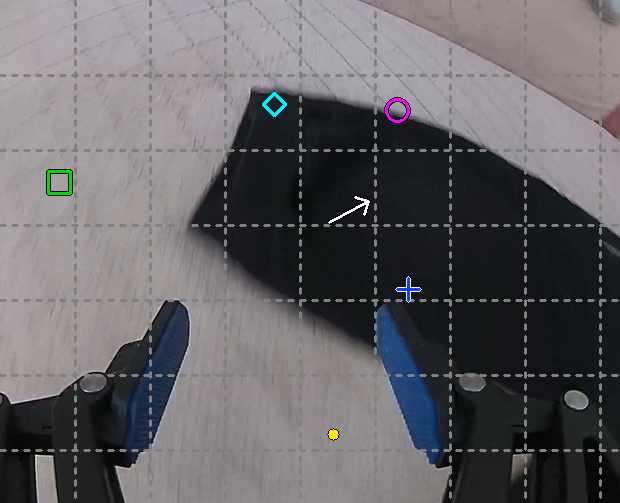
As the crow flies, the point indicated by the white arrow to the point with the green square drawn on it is 17.2cm.
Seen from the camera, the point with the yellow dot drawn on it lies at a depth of 17.1cm.
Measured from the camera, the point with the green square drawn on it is 16.0cm away.
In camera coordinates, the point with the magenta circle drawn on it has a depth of 26.1cm.
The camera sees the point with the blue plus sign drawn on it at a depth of 21.0cm.
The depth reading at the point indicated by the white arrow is 21.9cm.
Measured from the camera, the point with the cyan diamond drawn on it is 21.7cm away.
